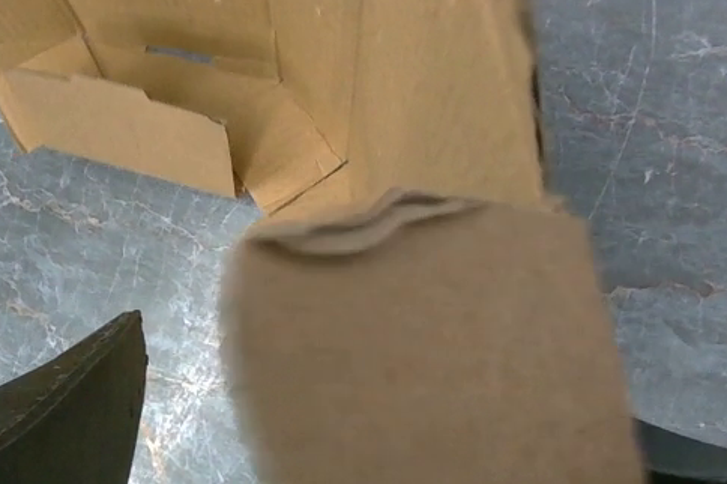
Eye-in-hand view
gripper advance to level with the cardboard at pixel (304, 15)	0.110 m.
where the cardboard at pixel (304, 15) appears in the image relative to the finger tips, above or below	Above.
